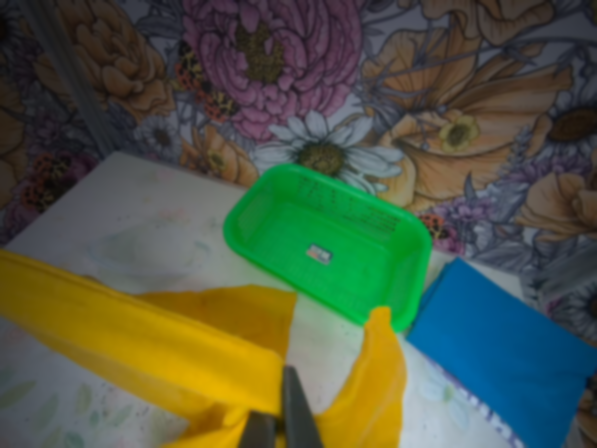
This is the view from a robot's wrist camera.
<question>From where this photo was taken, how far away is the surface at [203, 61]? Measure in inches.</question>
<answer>19.9 inches</answer>
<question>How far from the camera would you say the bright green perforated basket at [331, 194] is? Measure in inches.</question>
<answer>23.5 inches</answer>
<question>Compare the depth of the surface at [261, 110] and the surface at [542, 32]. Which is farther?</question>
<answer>The surface at [261, 110]</answer>
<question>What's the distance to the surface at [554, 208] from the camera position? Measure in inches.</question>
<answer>20.0 inches</answer>
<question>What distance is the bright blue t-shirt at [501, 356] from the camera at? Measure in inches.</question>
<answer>17.6 inches</answer>
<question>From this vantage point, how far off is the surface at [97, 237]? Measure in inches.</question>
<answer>21.1 inches</answer>
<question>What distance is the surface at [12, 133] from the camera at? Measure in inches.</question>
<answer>20.0 inches</answer>
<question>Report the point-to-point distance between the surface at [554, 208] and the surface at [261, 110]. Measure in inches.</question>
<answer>23.2 inches</answer>
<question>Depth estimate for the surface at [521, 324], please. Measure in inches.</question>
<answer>19.1 inches</answer>
